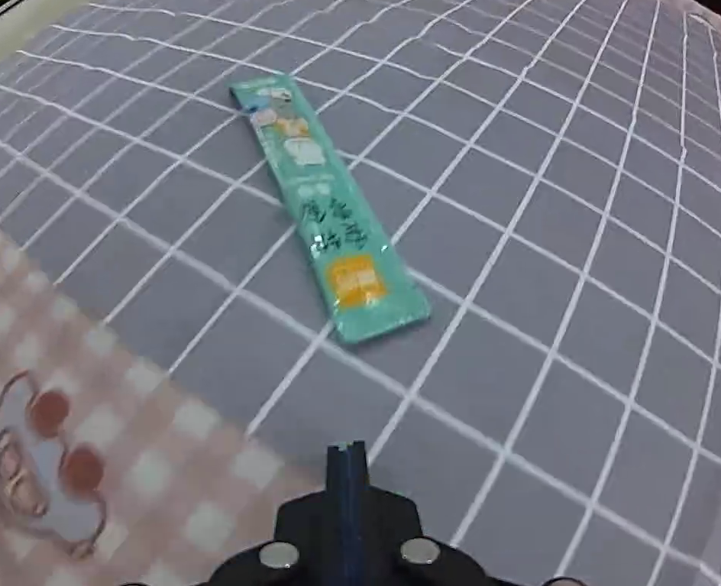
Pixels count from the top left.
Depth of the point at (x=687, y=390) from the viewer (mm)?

roughly 134 mm

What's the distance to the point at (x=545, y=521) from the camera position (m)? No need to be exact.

roughly 0.11 m

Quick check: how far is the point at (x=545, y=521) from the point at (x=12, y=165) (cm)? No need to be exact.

roughly 28 cm

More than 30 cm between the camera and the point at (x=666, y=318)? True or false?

false

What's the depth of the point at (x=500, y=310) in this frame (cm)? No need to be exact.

roughly 15 cm

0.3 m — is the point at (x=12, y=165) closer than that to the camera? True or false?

true

